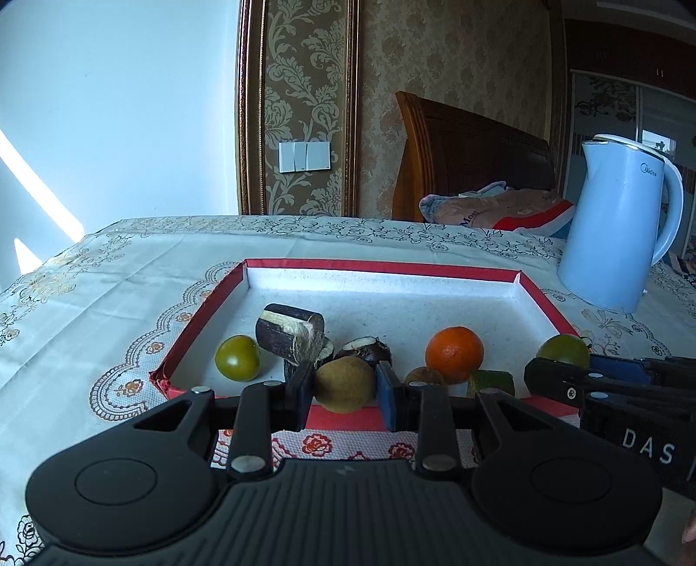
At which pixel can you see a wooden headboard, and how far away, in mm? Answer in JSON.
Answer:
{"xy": [470, 170], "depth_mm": 1341}

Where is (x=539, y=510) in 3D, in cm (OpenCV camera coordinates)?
(3.5, 4.0, 4.1)

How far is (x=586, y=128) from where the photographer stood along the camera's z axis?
242.6cm

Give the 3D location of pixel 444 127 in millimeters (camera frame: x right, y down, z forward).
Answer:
(419, -675, 1195)

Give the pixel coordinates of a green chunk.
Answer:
(492, 382)

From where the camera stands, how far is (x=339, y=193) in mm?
1051

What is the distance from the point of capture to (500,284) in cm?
34.2

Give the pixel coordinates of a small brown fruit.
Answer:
(424, 375)

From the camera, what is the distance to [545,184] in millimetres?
2024

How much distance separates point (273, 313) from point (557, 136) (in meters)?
3.122

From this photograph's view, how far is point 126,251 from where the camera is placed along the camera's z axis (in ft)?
1.494

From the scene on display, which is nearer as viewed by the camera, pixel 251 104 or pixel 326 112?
pixel 251 104

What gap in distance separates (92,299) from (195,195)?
0.574 meters

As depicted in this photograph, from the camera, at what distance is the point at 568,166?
8.802 feet

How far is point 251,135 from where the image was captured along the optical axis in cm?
78.8

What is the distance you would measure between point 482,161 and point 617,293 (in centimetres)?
129.6

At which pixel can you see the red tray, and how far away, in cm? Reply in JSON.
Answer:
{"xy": [383, 267], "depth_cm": 34.2}

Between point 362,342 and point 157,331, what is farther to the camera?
point 157,331

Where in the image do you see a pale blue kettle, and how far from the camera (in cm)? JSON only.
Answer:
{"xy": [620, 224], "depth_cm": 30.3}

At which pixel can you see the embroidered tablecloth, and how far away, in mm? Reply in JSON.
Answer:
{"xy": [109, 279], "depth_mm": 367}

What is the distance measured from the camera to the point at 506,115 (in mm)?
1636

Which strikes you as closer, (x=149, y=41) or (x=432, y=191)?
(x=149, y=41)

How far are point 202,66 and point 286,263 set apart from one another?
727 mm
